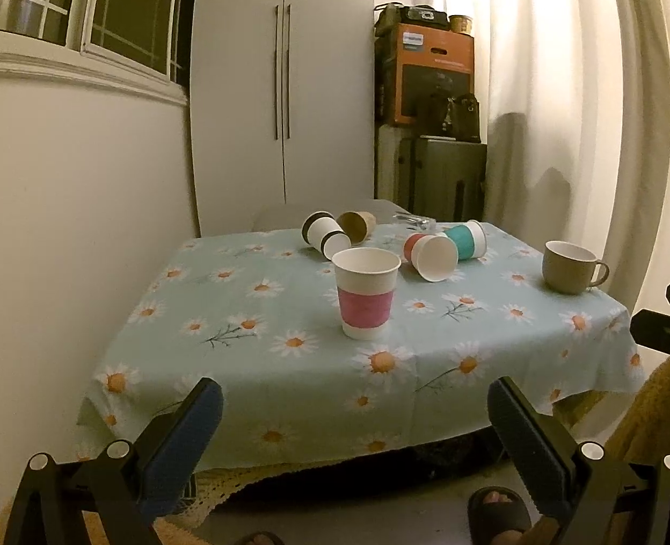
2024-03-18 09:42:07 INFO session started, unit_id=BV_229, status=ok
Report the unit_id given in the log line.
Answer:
The unit_id is BV_229.
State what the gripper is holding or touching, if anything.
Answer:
The gripper isn't holding or touching anything.
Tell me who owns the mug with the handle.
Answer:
Can't tell from the photo.
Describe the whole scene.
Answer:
A table covered with a light blue daisy-patterned cloth stands in a room, with several paper cups and a mug with a handle on it. Some of the paper cups lie on their sides, while one with a pink band stands upright near the middle. Behind the table are a tall pale cabinet, a stack with an orange box on it, and light curtains.
Looking at this photo, what's the depth of the daisy tablecloth at pixel (275, 316)?
Answer:
429 mm
What depth would a depth sensor at the camera report for the wardrobe at pixel (283, 74)?
Answer:
1524 mm
